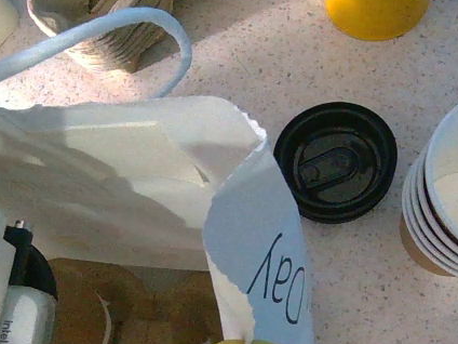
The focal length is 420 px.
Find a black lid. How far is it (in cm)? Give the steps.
Location: (337, 161)
Edge pixels: (316, 106), (365, 213)
Size in pixels = sqrt((365 - 316)^2 + (213 - 106)^2) = 118 px
True size ≈ 9.0 cm
Depth = focal length * true size / size in pixels = 420 * 9.0 / 118 = 32.0 cm
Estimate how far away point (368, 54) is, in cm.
37.5
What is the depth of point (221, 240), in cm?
9.0
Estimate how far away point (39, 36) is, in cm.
45.5
